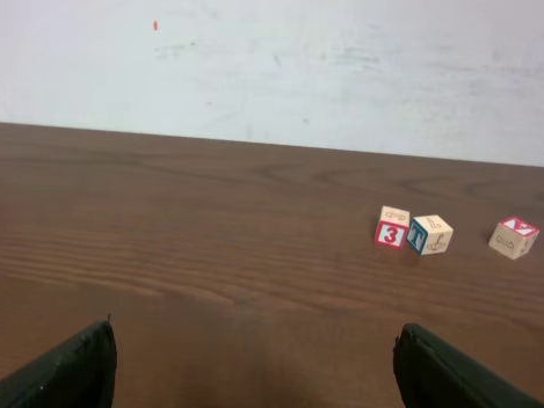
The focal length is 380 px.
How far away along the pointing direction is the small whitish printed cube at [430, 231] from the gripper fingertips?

Ignoring sideways offset, the small whitish printed cube at [430, 231] is ahead of the fingertips along the tool axis by 25.5cm.

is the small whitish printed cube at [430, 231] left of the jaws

No.

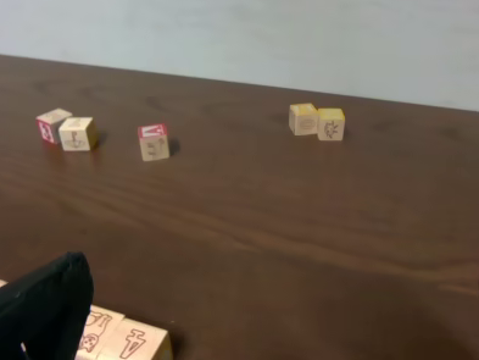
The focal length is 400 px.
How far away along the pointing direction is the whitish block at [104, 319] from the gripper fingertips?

Ignoring sideways offset, the whitish block at [104, 319] is ahead of the fingertips along the tool axis by 9.8cm.

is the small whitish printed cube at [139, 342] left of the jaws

Yes.

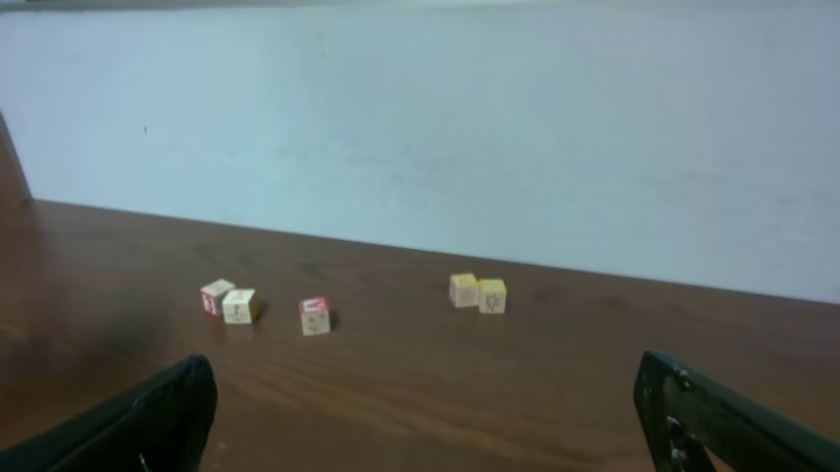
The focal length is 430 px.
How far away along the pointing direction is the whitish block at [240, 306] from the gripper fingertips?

Ignoring sideways offset, the whitish block at [240, 306] is ahead of the fingertips along the tool axis by 32.7cm.

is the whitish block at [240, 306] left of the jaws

Yes.

